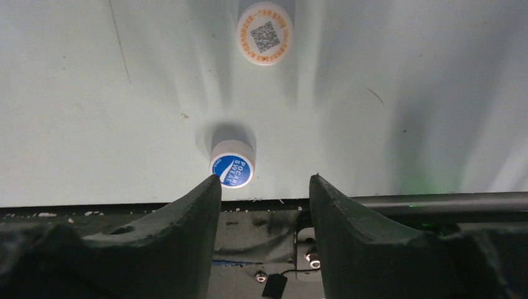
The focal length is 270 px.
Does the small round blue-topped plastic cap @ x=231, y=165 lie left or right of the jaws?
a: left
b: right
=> a: left
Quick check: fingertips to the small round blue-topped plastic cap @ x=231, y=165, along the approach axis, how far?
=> 1.9 centimeters
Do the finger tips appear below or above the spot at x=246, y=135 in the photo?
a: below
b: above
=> a: below
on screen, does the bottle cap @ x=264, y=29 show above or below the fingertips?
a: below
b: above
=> b: above
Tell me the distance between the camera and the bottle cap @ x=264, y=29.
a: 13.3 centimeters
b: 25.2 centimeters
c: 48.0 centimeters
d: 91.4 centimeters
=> a: 13.3 centimeters
